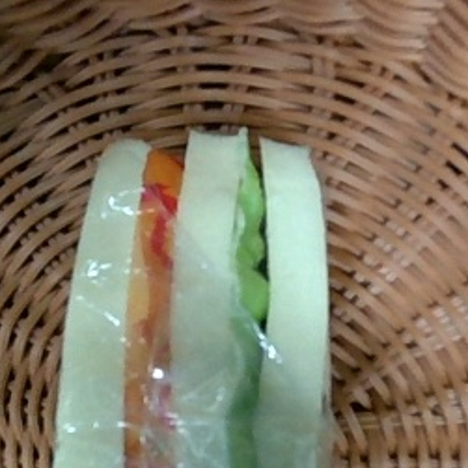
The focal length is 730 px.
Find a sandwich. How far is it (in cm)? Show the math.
Position in the image: (194, 411)
Edge pixels: (58, 395), (330, 409)
Size in pixels = √((330 - 58)² + (409 - 395)²) = 272 px
Real size ≈ 4.9 cm
Depth = focal length × real size / size in pixels = 730 × 4.9 / 272 = 13.2 cm
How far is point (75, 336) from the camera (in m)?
0.14
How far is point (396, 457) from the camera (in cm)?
20.1
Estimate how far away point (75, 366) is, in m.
0.13
